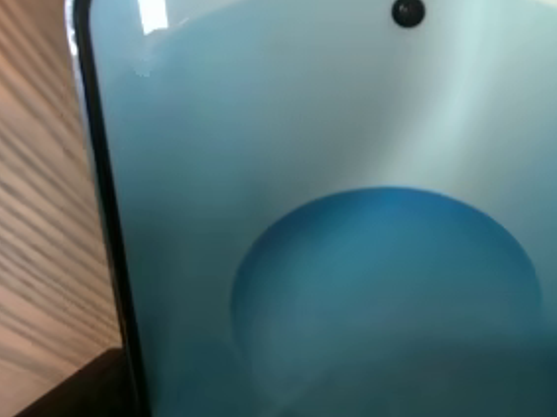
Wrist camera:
Q: What depth does the camera see the point at (408,311) at, in centimetres? Digits only.
A: 8.2
Q: How far into the scene is the point at (457,284), counting from the camera, in centimetres? Digits only.
A: 7.9
Q: Not the pixel distance, the real one: how far is the point at (408,311) from the point at (176,213), in centimetres? Digits only.
A: 3.1
